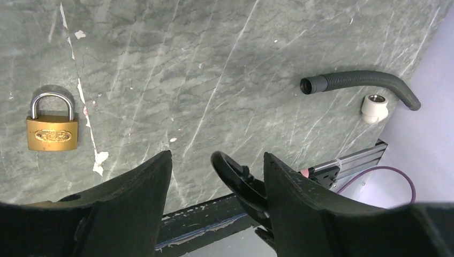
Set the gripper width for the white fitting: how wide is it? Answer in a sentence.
The breadth of the white fitting is about 46 millimetres.
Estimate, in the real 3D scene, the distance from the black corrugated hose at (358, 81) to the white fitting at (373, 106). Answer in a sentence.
The real-world distance between the black corrugated hose and the white fitting is approximately 86 millimetres.
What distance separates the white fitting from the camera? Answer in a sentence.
The camera is separated from the white fitting by 418 millimetres.
